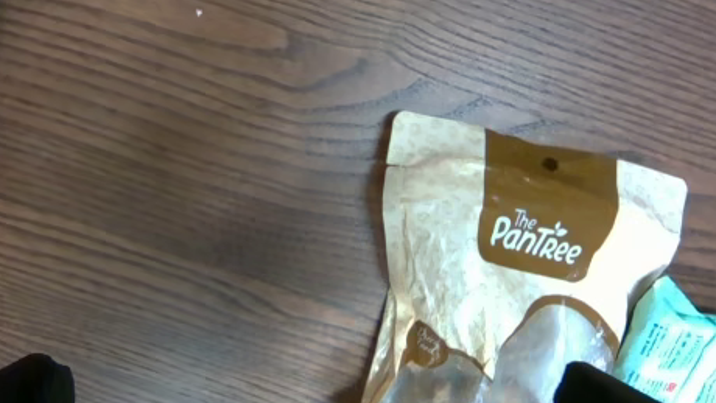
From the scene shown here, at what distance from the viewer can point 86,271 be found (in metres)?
0.247

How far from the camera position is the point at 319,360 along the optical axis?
0.873ft

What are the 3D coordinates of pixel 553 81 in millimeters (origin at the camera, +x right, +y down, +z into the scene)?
(95, -59, 259)

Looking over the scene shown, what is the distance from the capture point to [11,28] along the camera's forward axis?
228mm

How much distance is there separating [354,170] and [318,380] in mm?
113

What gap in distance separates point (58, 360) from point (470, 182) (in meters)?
0.229

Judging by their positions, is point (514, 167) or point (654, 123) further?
point (654, 123)

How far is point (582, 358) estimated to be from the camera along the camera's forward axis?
26.0cm

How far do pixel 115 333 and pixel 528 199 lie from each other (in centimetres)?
21.5

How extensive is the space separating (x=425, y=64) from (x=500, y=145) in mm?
53

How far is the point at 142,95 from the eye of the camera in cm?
23.9

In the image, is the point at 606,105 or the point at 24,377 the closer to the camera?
the point at 24,377

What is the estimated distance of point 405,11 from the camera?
0.811 ft

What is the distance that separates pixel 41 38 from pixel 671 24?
0.306m

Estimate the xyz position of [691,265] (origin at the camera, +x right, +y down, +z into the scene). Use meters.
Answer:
(0.173, 0.033, 0.279)

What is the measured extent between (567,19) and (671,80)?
61mm

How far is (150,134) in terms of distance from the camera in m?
0.242

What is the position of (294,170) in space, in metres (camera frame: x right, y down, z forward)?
(-0.032, -0.015, 0.252)

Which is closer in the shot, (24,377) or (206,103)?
(24,377)

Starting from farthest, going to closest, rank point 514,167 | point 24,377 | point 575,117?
point 575,117 → point 514,167 → point 24,377

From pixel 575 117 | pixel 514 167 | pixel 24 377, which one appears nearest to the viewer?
pixel 24 377

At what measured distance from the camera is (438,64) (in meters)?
0.252

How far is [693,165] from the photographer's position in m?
0.272
